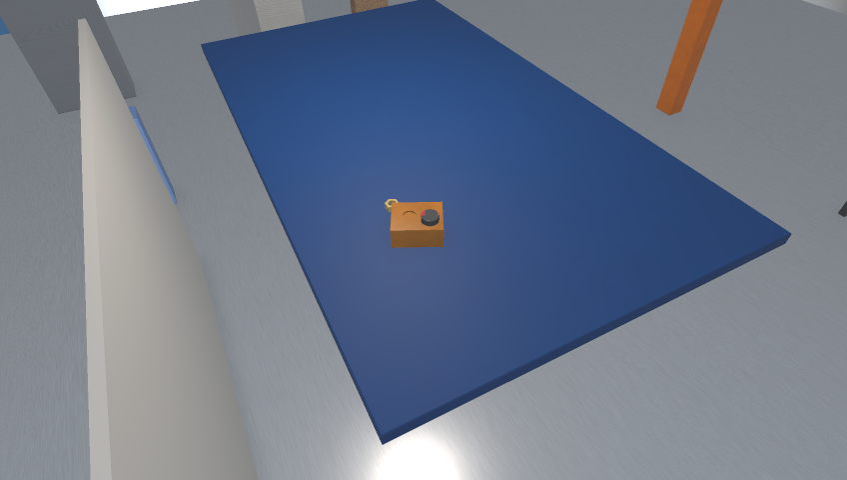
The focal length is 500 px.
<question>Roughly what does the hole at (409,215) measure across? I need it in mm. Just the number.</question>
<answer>25</answer>
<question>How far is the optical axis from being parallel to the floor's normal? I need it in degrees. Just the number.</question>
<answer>46</answer>
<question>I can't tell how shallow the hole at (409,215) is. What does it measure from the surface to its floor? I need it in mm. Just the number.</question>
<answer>3</answer>
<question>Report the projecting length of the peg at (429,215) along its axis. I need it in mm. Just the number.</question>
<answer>12</answer>
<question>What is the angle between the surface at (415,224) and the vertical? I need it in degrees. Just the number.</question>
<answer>88</answer>
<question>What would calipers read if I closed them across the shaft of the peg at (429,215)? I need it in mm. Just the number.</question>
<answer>34</answer>
